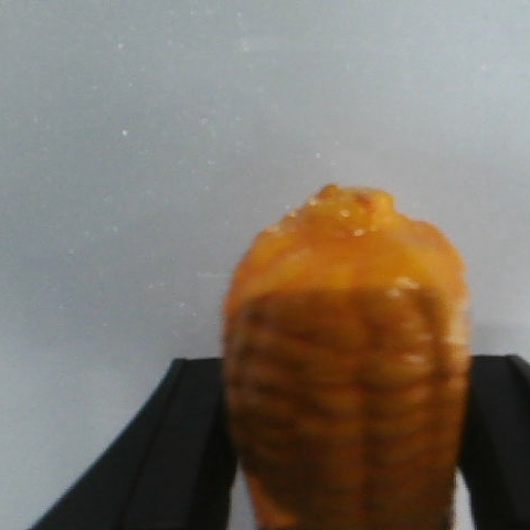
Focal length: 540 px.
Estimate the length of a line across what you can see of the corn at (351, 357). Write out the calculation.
Actual size ≈ 4.3 cm
Opposite edges: (225, 357), (469, 357)
Apparent size = 469 - 225 = 244 px
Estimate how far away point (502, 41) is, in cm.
10.6
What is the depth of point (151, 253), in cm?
11.8
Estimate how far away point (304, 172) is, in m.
0.11
